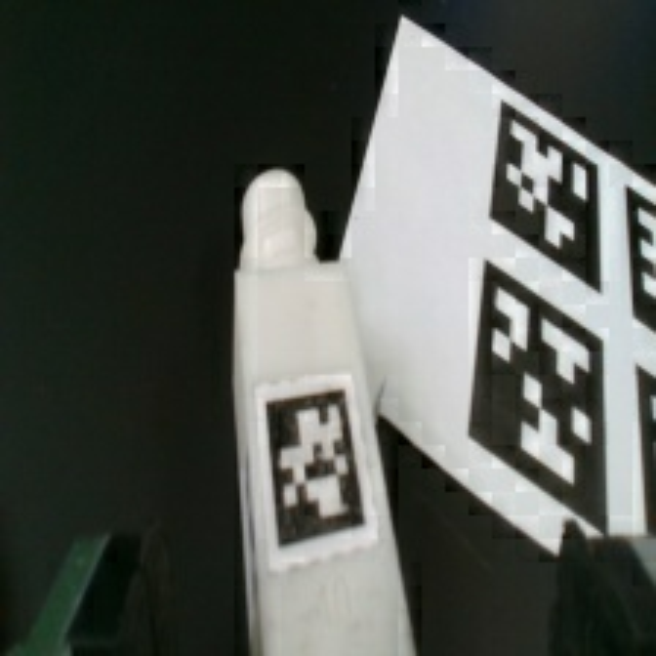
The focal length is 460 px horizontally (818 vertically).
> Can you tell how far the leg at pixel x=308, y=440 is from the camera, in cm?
Around 10.5 cm.
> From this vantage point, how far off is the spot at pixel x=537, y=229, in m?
Around 0.193 m.
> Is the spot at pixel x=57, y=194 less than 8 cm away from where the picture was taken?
No.
